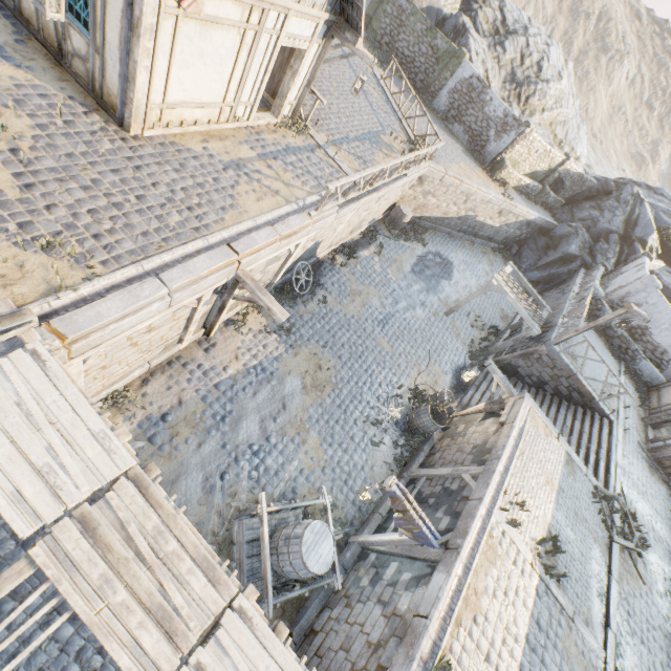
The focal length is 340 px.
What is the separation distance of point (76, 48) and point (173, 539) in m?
9.32

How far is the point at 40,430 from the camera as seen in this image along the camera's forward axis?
4.03m

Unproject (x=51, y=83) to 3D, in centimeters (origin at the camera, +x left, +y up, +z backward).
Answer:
(580, 515, -686)

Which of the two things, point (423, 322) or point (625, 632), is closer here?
point (625, 632)

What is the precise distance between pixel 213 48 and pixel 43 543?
29.8ft

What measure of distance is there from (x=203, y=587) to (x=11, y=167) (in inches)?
282

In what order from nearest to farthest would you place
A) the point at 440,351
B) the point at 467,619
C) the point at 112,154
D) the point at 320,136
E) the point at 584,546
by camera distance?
the point at 467,619, the point at 112,154, the point at 584,546, the point at 320,136, the point at 440,351

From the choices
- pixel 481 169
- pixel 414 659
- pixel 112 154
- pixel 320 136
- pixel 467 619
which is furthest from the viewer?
pixel 481 169

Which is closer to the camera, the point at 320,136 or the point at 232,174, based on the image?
the point at 232,174

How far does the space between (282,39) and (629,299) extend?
799 inches

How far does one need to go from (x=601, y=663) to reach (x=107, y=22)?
53.3ft

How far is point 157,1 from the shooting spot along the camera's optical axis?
5688 mm

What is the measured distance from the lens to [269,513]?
7.37 metres

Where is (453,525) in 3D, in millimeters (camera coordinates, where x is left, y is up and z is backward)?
(-2727, -4400, -7758)

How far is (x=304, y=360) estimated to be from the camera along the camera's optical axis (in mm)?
11070

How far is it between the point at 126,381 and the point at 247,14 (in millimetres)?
8431

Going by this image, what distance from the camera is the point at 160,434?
7.83 meters

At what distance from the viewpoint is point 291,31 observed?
8.40m

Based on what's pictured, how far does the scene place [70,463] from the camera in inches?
157

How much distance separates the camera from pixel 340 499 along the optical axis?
9.42 meters

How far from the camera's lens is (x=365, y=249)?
16156 millimetres

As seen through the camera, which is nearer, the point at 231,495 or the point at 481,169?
the point at 231,495

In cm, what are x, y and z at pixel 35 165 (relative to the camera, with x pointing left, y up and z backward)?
(522, 296, -583)
